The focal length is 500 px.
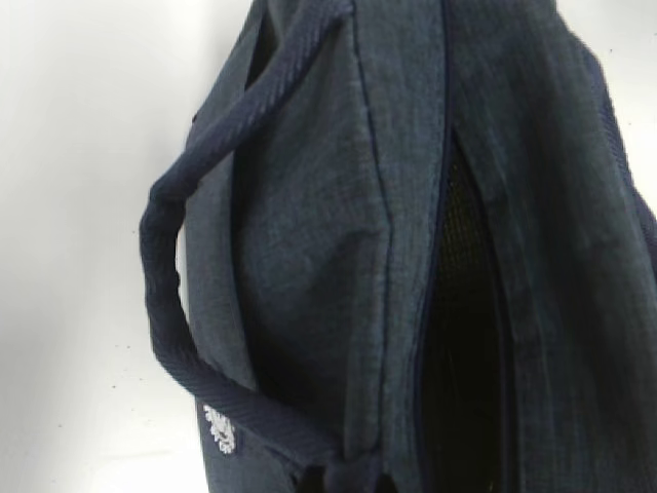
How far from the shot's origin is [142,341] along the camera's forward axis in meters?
0.29

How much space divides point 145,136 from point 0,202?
8.7cm

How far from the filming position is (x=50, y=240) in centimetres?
28.7

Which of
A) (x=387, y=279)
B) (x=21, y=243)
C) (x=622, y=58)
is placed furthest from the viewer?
(x=622, y=58)

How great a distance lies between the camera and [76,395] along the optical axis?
27.3 centimetres

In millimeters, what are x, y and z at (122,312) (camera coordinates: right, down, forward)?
(-116, 47, 287)

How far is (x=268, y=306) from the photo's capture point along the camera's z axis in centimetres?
13.9

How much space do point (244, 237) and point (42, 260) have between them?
0.19m

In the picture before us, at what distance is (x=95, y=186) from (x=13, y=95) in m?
0.07

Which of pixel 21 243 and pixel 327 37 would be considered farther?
pixel 21 243

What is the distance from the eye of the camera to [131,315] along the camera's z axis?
0.946ft

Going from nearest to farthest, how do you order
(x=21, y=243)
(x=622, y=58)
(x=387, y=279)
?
(x=387, y=279), (x=21, y=243), (x=622, y=58)

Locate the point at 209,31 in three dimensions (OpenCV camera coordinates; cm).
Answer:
(-7.9, -13.3, 33.9)

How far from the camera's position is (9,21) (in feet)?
1.02

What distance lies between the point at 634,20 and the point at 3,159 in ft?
1.51

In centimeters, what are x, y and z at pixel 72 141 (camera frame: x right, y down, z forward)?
(-15.2, -5.3, 30.2)

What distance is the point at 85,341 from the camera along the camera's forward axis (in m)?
0.28

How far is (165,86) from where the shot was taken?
0.32 meters

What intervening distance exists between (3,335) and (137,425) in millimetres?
85

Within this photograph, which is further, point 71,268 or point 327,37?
point 71,268

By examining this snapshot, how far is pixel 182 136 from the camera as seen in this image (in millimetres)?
319

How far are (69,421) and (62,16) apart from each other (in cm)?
24.1
